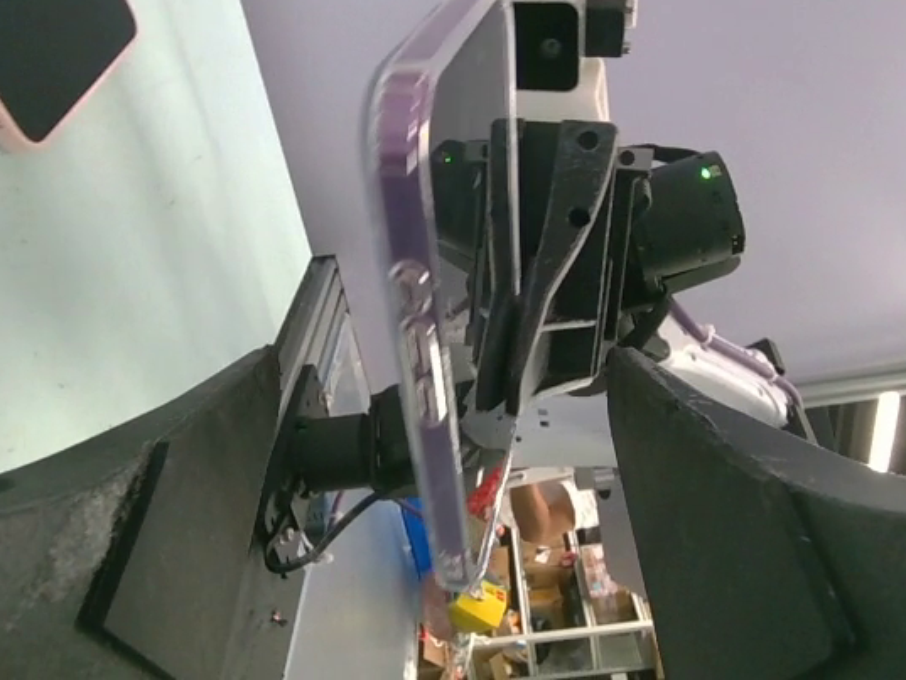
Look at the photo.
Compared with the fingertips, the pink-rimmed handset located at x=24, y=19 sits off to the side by 182 millimetres to the left.
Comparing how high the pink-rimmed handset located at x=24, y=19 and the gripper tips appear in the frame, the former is higher.
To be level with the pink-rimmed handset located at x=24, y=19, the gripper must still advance 188 millimetres.
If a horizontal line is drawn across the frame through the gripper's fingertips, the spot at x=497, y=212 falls above it.
